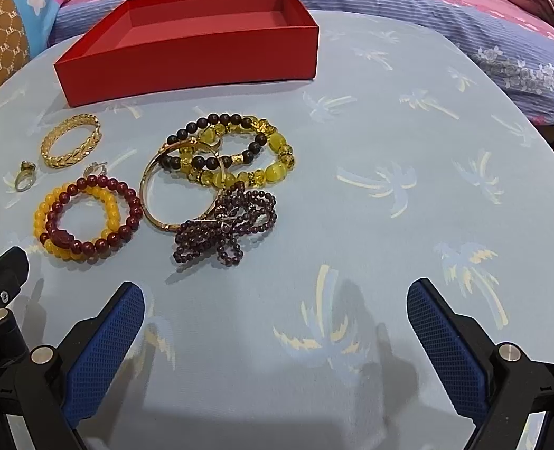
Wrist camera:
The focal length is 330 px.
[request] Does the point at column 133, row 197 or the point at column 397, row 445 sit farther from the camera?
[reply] The point at column 133, row 197
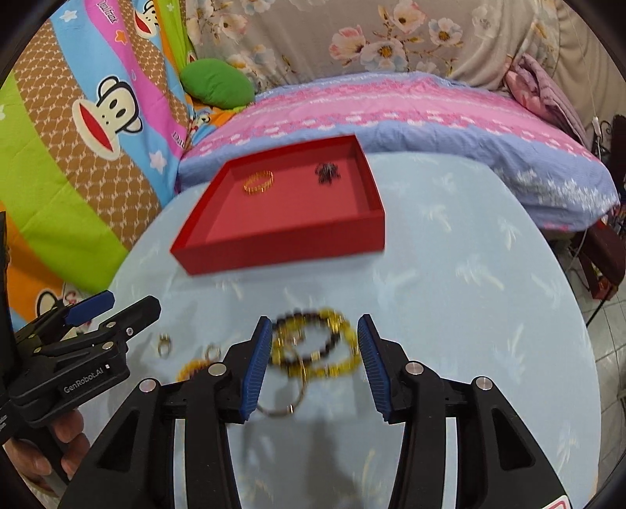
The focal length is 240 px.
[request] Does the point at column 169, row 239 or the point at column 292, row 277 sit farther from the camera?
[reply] The point at column 169, row 239
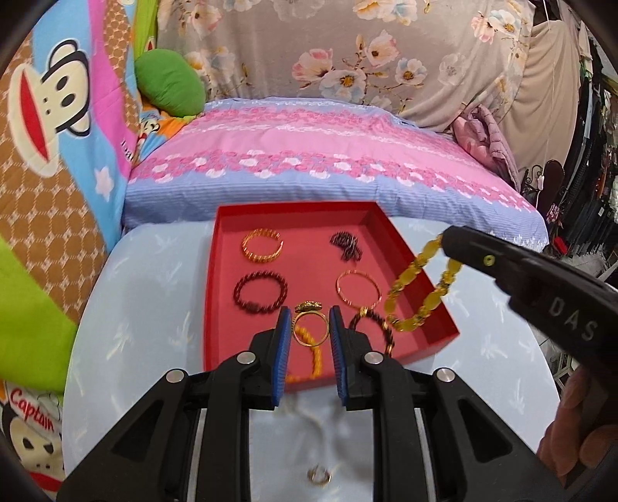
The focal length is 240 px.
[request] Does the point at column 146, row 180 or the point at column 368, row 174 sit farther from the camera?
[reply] The point at column 368, row 174
